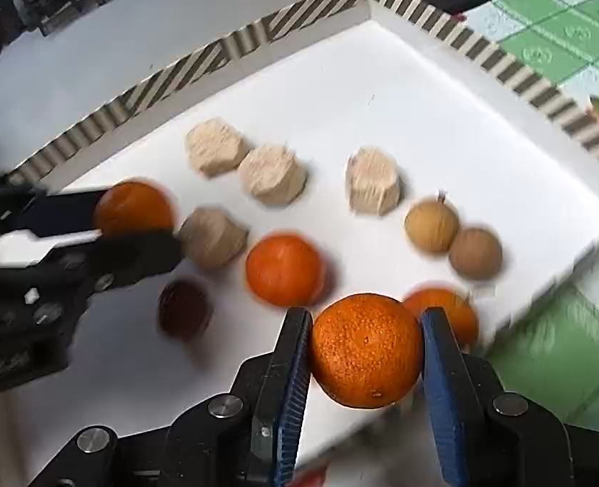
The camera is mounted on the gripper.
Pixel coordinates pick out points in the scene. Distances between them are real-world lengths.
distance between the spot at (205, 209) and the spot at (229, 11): 225.2 centimeters
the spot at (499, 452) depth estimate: 6.9 centimeters
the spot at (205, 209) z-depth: 20.6 centimeters
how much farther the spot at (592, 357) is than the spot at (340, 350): 3.5 centimeters
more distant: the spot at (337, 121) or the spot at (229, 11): the spot at (229, 11)
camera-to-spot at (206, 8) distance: 220.8 centimeters
